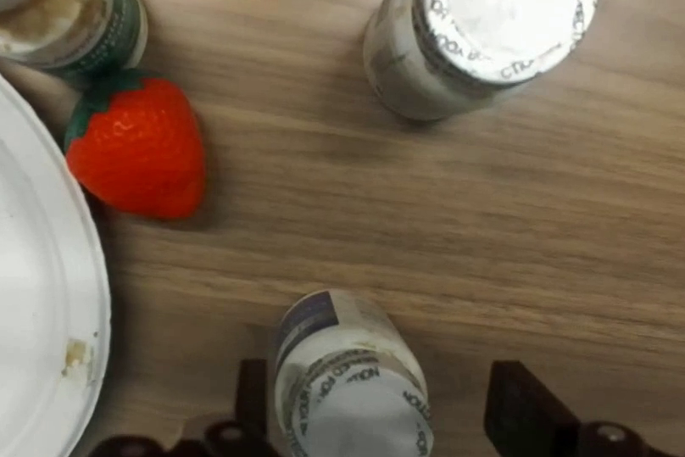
The breadth of the toy strawberry located at [134, 147] is about 43 mm.
